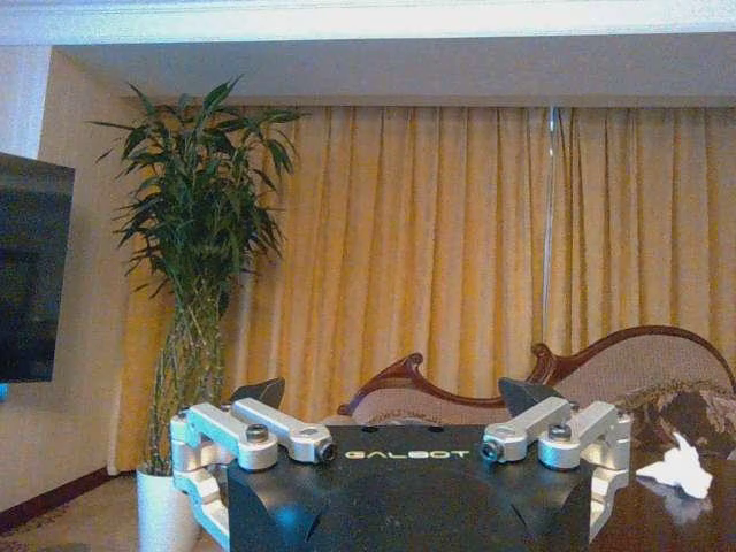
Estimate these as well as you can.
measured depth of the tissue at column 681, row 469 - 0.67 metres
measured depth of the surface at column 560, row 17 - 1.88 metres
measured depth of the surface at column 428, row 64 - 2.19 metres
measured depth of the surface at column 409, row 346 - 2.59 metres
